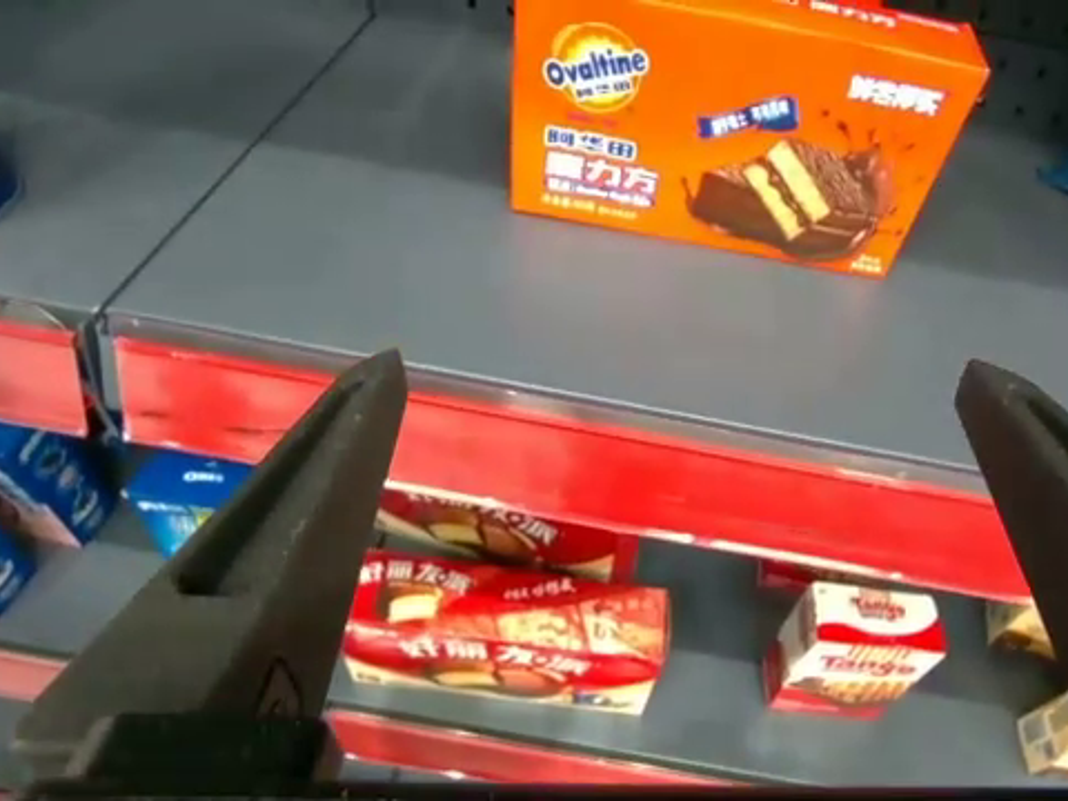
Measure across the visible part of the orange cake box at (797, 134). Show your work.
True size ≈ 18.0 cm
Endpoints: (510, 118), (955, 143)
Apparent size = √((955 - 510)² + (143 - 118)²) = 446 px
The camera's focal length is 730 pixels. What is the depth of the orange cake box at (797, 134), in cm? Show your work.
Depth = focal length × true size / apparent size = 730 × 18.0 / 446 = 29.5 cm
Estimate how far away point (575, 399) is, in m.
0.266
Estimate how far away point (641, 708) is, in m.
0.578
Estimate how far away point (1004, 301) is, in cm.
34.2
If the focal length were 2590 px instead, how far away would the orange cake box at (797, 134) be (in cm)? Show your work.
Depth = focal length × true size / apparent size = 2590 × 18.0 / 446 = 104.5 cm
